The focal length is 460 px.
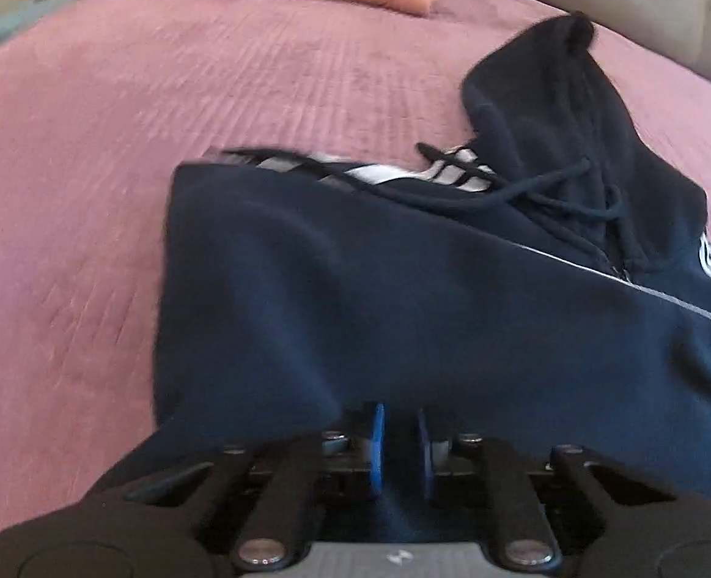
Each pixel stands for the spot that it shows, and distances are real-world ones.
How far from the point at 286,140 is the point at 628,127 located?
325 mm

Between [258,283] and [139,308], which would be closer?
[258,283]

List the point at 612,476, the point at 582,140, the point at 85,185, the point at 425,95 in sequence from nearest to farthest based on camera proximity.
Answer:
the point at 612,476, the point at 85,185, the point at 582,140, the point at 425,95

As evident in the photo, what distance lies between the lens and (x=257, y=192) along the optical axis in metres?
0.196

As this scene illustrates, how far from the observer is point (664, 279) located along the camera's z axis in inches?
10.02

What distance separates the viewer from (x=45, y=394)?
15.8 cm

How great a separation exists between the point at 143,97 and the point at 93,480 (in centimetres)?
30.2

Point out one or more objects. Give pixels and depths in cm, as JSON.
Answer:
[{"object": "navy hoodie", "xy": [431, 303], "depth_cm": 18.0}, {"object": "purple bedspread", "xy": [64, 180], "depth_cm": 24.6}]

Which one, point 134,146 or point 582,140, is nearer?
point 134,146

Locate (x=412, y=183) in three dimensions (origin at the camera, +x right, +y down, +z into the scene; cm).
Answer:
(3.0, -5.7, 24.0)

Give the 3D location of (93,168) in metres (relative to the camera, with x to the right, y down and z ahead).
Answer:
(-0.173, -0.079, 0.257)

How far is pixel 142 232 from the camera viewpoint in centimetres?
22.6

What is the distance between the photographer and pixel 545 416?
0.164m

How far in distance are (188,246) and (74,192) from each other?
5.24 inches

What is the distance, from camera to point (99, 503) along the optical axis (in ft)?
0.221

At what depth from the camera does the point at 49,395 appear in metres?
0.158

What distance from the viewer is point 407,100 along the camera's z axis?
379 millimetres

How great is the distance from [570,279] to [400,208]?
86 millimetres
